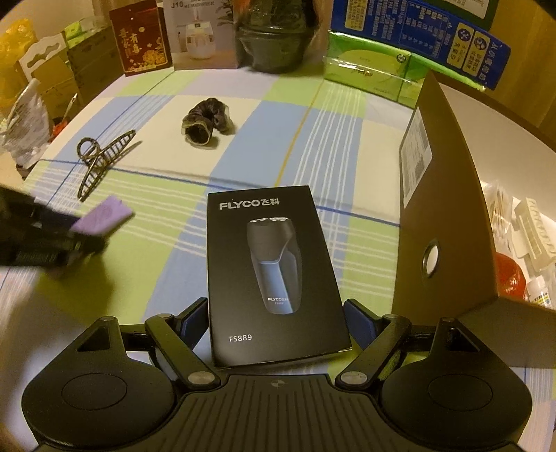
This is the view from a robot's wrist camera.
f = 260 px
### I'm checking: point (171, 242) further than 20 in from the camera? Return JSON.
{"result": false}

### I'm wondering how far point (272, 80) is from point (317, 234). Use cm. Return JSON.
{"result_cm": 33.5}

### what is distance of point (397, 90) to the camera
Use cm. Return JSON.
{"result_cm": 32.9}

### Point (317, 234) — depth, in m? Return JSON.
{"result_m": 0.152}

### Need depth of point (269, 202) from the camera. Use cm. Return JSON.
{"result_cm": 16.5}

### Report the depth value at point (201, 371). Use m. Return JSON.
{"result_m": 0.061}

